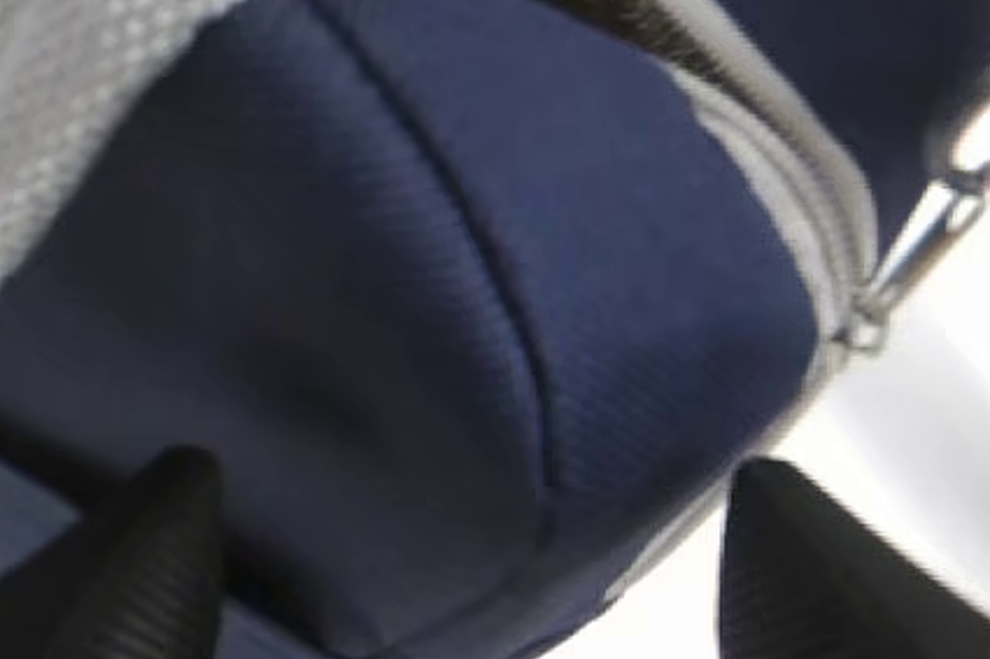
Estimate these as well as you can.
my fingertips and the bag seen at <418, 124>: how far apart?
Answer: My estimate: 0.055 meters.
